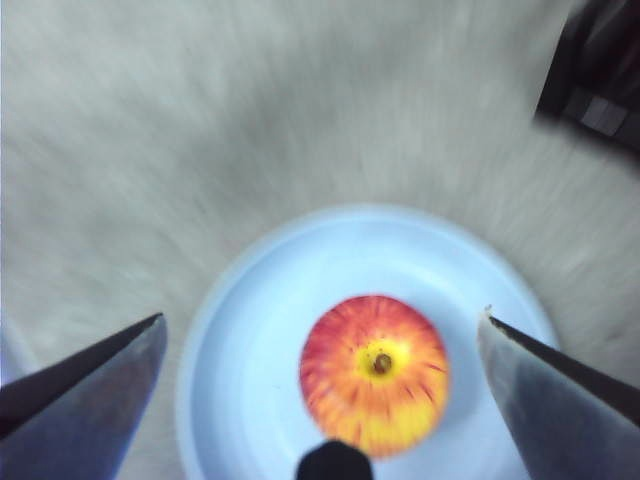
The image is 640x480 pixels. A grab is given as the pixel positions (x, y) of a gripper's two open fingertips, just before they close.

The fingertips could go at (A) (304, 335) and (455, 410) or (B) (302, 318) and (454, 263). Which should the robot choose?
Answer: A

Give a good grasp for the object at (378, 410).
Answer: [[291, 406], [455, 341]]

